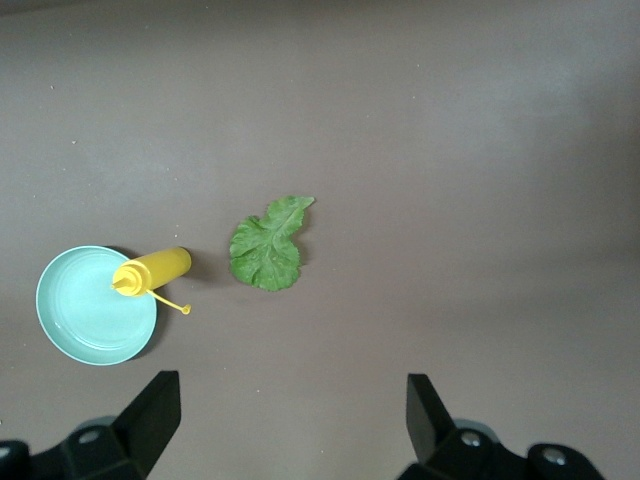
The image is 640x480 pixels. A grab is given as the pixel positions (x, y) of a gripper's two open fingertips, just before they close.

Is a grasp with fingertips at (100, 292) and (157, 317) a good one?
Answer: No

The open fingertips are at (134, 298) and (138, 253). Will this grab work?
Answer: Yes

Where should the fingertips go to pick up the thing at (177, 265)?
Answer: [[127, 253], [149, 300]]

